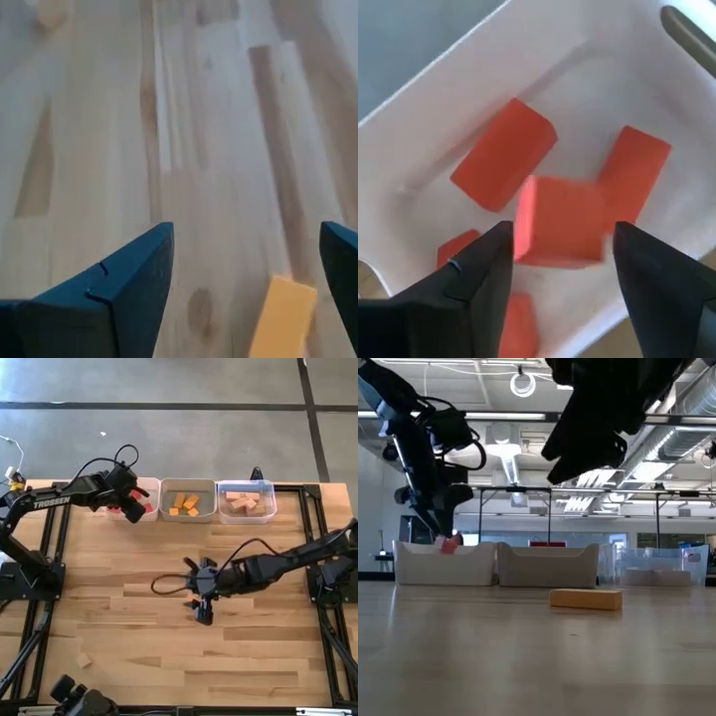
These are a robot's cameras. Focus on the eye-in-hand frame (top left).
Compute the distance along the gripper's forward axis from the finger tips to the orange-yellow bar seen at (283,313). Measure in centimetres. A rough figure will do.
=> approximately 6 centimetres
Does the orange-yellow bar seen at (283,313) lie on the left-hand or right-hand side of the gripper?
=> right
